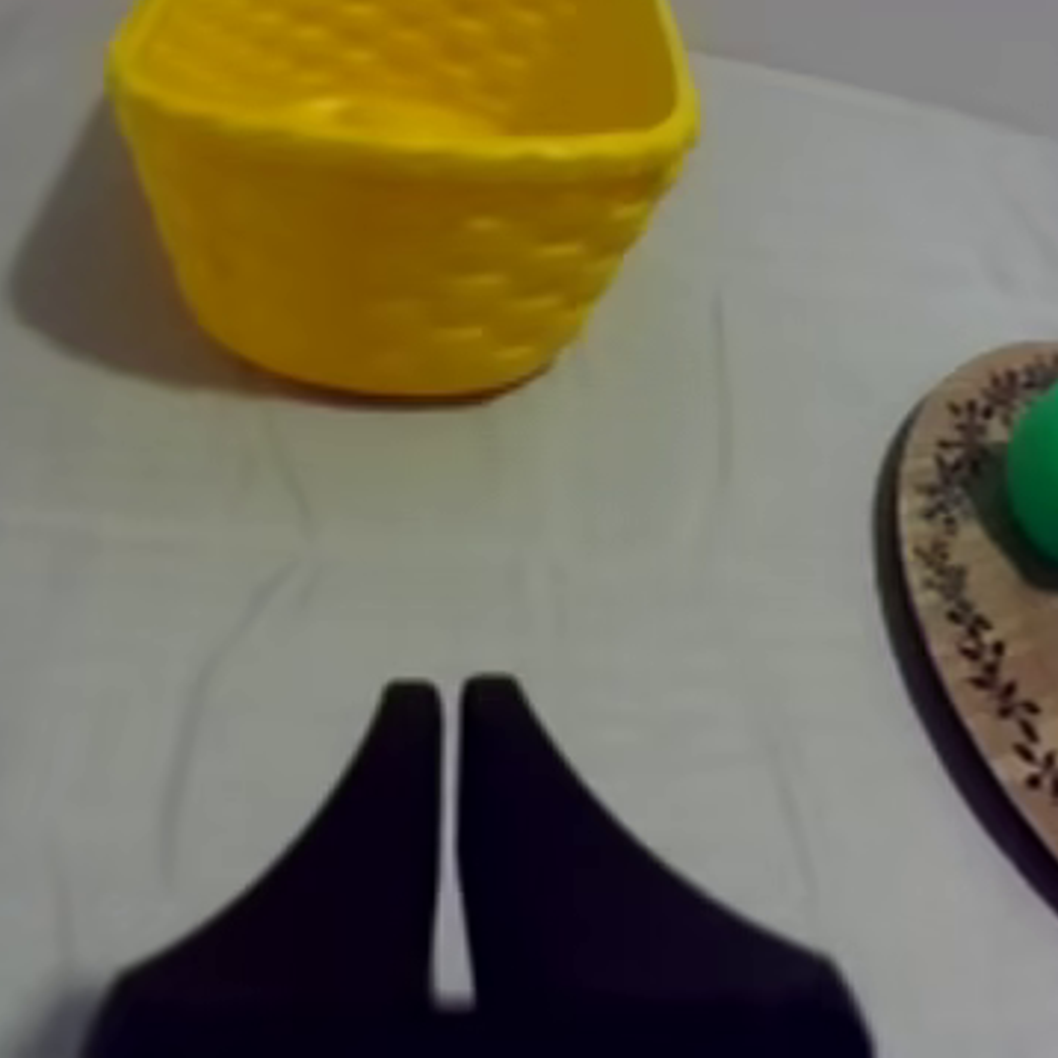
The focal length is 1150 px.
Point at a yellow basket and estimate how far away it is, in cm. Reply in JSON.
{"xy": [480, 69], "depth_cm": 50.9}
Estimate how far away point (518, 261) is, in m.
0.342
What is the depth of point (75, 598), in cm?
32.7
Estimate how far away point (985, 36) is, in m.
0.610
